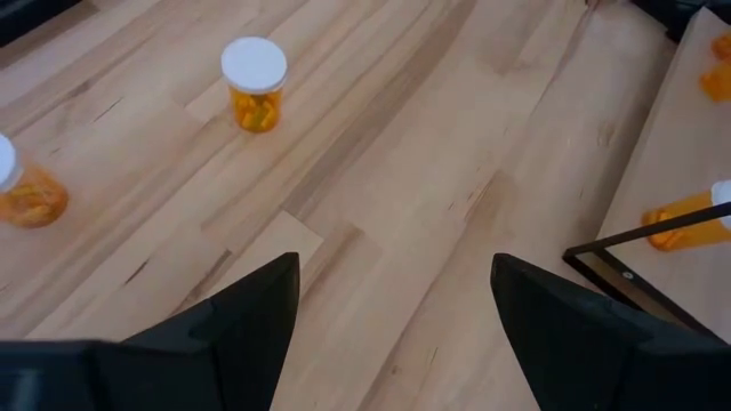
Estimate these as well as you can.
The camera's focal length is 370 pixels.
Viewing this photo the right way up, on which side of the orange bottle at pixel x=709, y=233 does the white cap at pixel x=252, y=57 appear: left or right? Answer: left
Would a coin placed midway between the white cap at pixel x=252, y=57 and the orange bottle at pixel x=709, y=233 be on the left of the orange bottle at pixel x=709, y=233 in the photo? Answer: yes
